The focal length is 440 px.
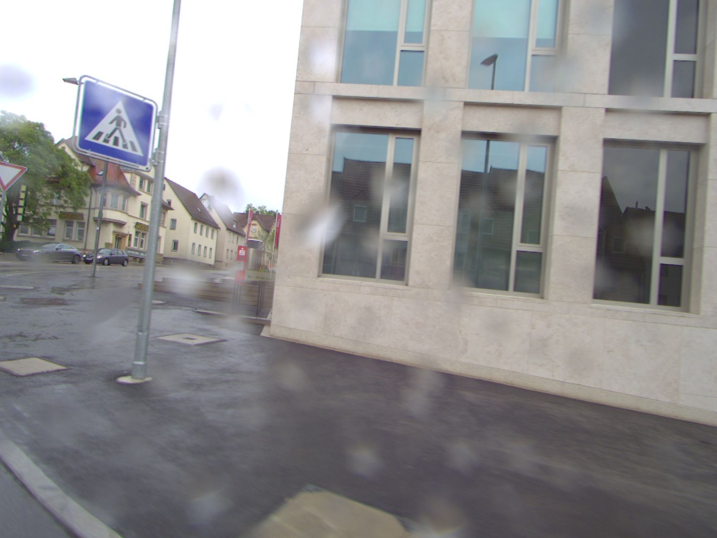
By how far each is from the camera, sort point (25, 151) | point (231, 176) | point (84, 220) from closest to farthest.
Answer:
point (25, 151) < point (231, 176) < point (84, 220)

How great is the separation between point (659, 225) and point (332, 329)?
683cm

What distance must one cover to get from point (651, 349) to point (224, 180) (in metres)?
8.28

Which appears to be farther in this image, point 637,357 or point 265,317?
point 265,317

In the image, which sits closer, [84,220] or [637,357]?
[637,357]

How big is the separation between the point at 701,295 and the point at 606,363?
217 centimetres

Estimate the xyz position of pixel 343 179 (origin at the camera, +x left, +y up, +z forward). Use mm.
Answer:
(341, 1859, 9580)

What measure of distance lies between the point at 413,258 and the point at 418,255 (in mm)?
123

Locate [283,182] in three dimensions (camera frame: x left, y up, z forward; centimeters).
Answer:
(155, 172, 917)

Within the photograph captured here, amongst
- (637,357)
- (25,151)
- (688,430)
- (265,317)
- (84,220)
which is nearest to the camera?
(25,151)

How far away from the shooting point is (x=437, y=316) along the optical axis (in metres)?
8.97

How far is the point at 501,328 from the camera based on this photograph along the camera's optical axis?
8828 mm

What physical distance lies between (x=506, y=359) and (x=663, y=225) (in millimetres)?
4051

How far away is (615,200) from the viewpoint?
913cm

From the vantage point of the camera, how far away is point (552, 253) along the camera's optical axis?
8.91 metres

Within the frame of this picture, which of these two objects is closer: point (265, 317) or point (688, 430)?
point (688, 430)

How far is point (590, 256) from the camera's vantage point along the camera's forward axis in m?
8.76

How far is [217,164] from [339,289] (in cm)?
430

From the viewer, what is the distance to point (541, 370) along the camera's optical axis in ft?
28.5

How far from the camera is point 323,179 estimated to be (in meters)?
9.31

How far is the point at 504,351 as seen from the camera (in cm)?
877

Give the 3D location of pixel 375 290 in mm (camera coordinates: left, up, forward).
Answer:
(-346, -428, 9116)

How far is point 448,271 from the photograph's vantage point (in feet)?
29.6
